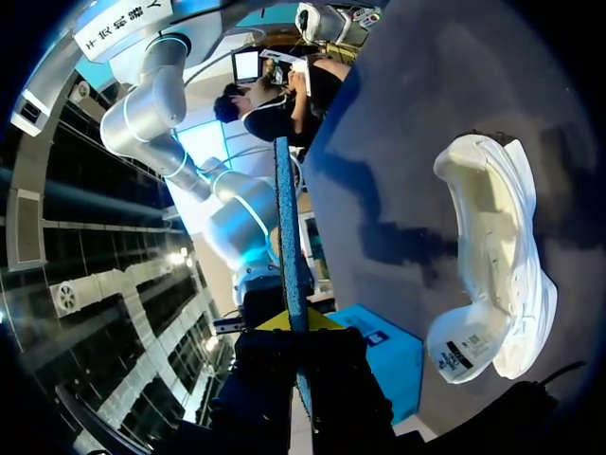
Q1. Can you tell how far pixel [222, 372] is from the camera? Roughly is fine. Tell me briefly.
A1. The range from the camera to pixel [222, 372] is 539cm.

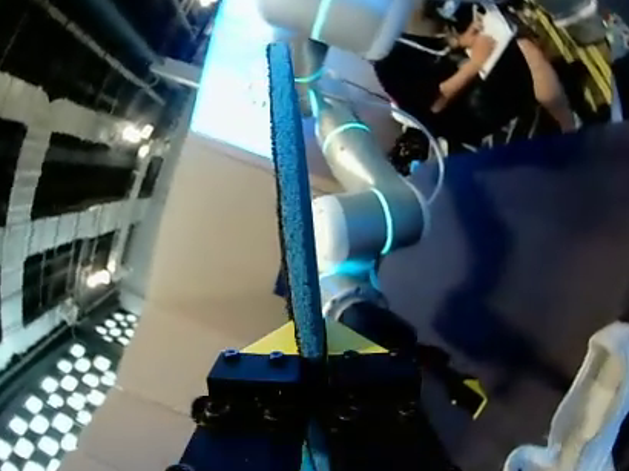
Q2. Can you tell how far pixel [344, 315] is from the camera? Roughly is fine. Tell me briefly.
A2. The range from the camera to pixel [344, 315] is 38cm.

